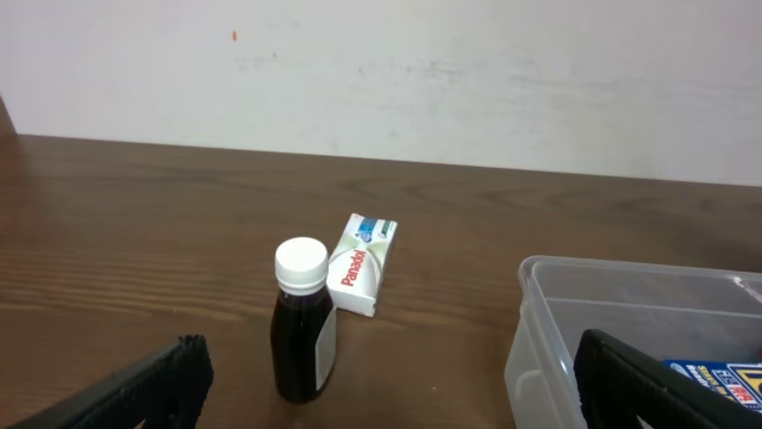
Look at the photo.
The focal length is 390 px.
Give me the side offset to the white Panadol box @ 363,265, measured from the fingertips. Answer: left: 1.8 cm
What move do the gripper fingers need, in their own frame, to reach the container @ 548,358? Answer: right: 8.0 cm, down: 7.1 cm and forward: 6.5 cm
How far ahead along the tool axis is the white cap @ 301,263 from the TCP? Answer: 10.8 cm
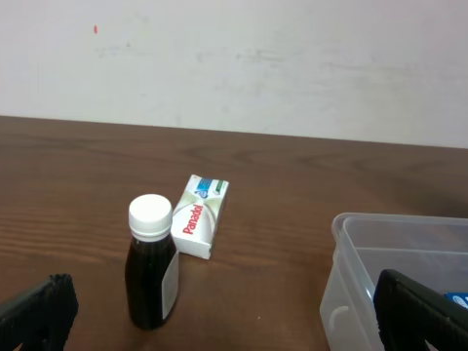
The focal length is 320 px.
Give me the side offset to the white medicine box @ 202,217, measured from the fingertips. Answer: left: 1.7 cm
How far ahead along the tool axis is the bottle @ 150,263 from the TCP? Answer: 10.2 cm
